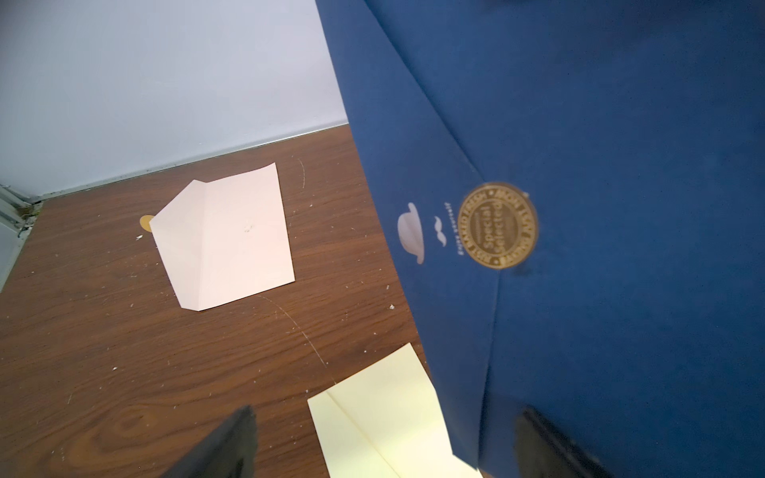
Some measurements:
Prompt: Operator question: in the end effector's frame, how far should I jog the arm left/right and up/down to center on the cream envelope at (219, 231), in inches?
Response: The gripper should go 8.8in left and 1.8in down.

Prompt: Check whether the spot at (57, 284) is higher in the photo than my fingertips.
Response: Yes.

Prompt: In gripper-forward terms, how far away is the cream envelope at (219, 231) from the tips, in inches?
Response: 11.1in or so.

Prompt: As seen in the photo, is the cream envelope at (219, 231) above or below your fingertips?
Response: The cream envelope at (219, 231) appears above the fingertips in the photo.

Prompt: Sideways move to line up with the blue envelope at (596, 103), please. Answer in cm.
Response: Approximately 4.1cm right.

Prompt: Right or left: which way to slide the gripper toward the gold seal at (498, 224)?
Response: That's right.

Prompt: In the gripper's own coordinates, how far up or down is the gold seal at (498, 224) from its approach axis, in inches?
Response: Move the gripper 2.5in up.

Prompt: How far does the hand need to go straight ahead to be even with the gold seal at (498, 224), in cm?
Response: Approximately 0.7cm.

